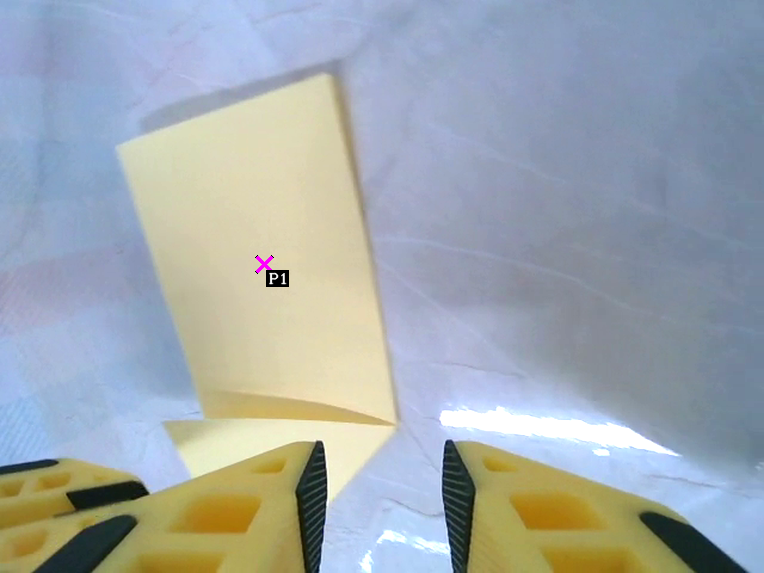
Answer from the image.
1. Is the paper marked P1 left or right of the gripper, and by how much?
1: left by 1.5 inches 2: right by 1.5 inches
1: left by 1.5 inches
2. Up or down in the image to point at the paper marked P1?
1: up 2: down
1: up
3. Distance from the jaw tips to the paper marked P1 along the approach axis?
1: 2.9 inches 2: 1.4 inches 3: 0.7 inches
1: 2.9 inches
